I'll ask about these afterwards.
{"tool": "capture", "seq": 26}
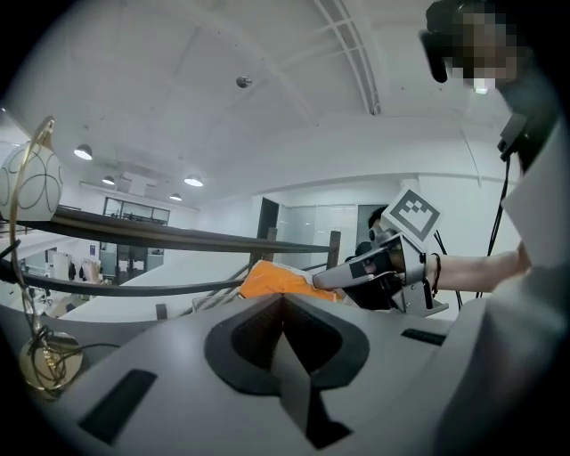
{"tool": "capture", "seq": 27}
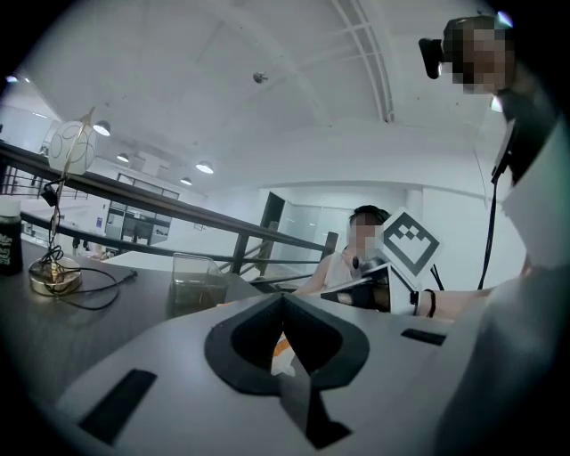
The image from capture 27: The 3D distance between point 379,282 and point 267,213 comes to 13ft.
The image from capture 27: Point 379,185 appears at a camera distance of 5ft.
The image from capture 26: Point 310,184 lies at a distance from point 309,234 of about 6ft.
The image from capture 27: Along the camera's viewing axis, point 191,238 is 6ft out.
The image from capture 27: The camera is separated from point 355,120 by 6ft.
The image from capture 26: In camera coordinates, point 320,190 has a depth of 12ft.
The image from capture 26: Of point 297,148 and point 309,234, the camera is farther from point 309,234.
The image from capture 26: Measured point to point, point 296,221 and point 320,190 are 4ft apart.
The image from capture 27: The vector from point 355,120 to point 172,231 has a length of 22ft.
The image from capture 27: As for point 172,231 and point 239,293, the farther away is point 172,231.
